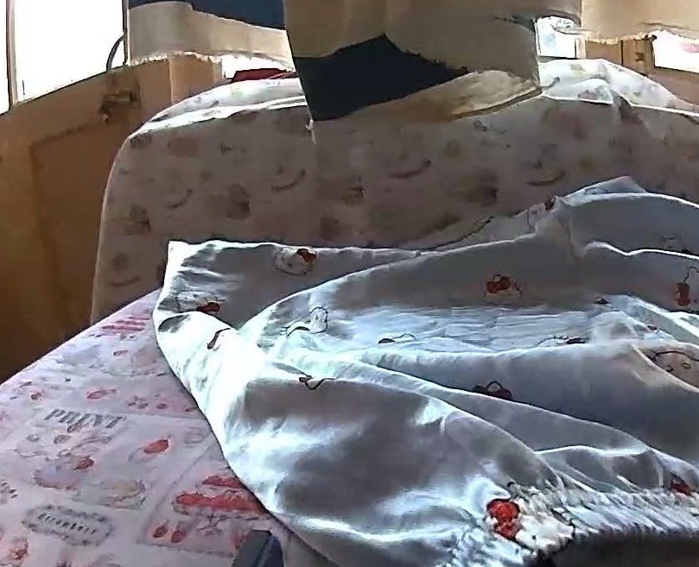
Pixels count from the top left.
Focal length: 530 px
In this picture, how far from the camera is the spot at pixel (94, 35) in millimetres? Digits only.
741
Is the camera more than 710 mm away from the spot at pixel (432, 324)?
No
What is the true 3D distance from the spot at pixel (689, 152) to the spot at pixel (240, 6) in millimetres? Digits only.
466
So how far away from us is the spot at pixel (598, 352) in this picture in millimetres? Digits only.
170
